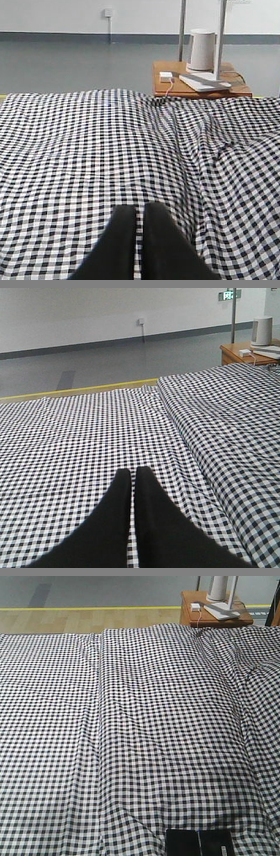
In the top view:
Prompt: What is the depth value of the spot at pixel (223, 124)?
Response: 127.3 centimeters

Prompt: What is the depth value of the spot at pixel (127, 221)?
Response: 10.4 centimeters

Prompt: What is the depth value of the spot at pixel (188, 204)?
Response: 85.7 centimeters

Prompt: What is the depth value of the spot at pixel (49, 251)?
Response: 66.8 centimeters

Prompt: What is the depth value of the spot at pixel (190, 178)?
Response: 95.6 centimeters

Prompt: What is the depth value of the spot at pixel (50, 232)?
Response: 71.4 centimeters

